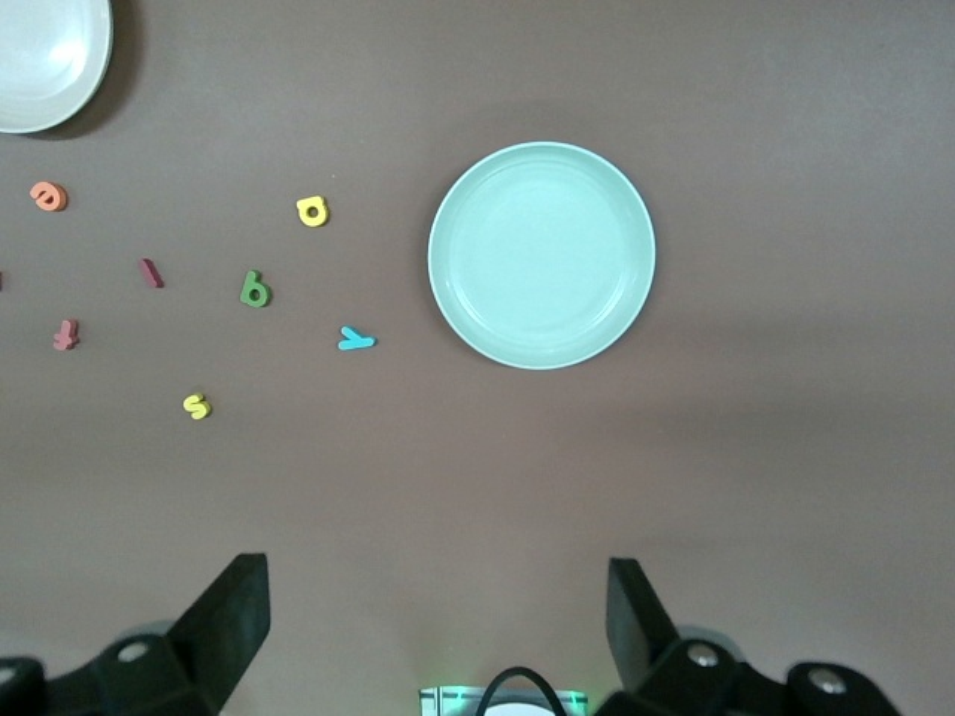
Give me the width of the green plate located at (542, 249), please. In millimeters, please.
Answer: 197 millimetres
